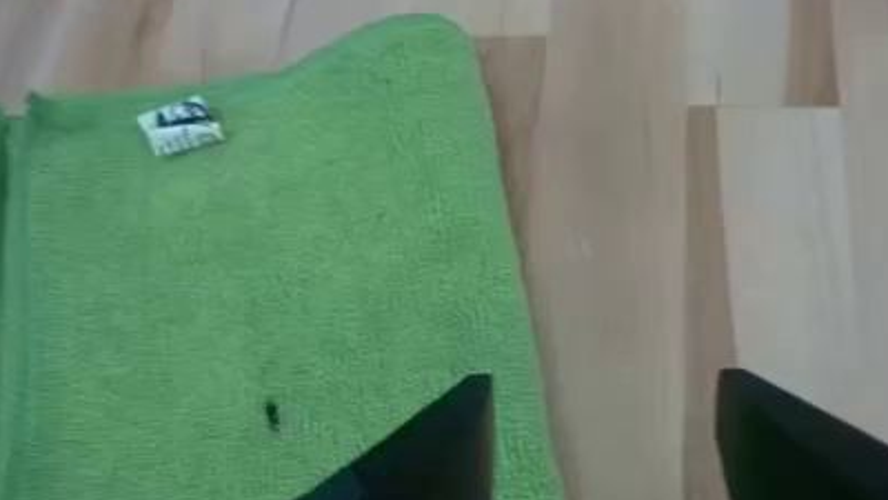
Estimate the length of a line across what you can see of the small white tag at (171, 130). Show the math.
Physical span ≈ 1.9 cm
Endpoints: (147, 139), (211, 118)
Apparent span = √((211 − 147)² + (139 − 118)²) = 67 px
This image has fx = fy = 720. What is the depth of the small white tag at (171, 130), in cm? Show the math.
Depth = focal length × physical span ÷ apparent span = 720 × 1.9 ÷ 67 = 20.4 cm
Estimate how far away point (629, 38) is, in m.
0.22
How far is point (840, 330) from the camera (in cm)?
18.0
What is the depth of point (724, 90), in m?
0.21
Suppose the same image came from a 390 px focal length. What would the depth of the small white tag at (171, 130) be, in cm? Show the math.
Depth = focal length × physical span ÷ apparent span = 390 × 1.9 ÷ 67 = 11.1 cm
